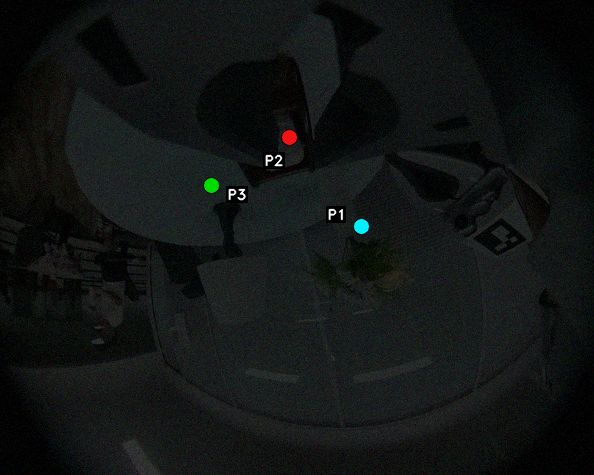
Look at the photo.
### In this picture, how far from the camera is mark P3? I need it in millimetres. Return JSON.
{"answer_mm": 332}

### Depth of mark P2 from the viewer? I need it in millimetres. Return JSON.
{"answer_mm": 145}

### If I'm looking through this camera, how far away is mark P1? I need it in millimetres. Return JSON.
{"answer_mm": 827}

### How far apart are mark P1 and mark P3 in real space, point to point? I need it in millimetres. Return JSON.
{"answer_mm": 807}

